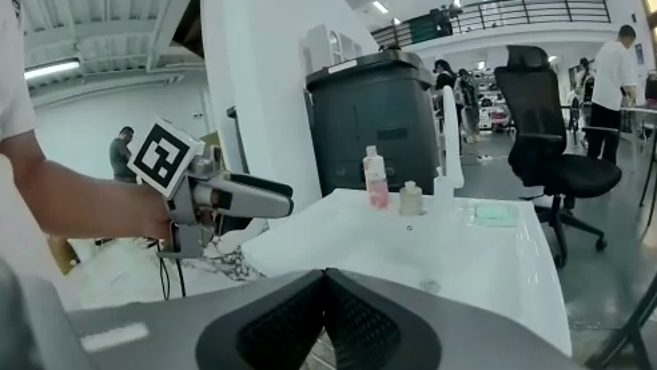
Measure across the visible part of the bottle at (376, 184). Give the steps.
Physical span ≈ 20.4 cm
Opposite edges: (371, 145), (379, 208)
Span in the image = √((379 - 371)² + (208 - 145)²) = 64 px
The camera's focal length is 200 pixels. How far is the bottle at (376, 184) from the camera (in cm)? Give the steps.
Distance = focal length × physical span / span in the image = 200 × 20.4 / 64 = 63.7 cm
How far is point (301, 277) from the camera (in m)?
0.095
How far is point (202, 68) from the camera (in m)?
3.071
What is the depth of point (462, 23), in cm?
382.5
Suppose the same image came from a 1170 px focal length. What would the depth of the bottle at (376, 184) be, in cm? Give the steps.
Distance = focal length × physical span / span in the image = 1170 × 20.4 / 64 = 372.9 cm
